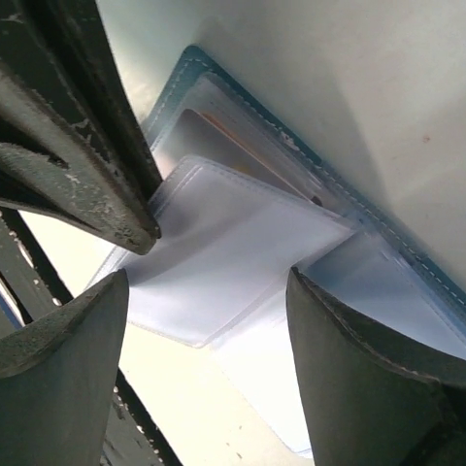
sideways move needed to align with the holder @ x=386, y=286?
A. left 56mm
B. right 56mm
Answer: B. right 56mm
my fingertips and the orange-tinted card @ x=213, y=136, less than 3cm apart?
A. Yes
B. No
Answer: B. No
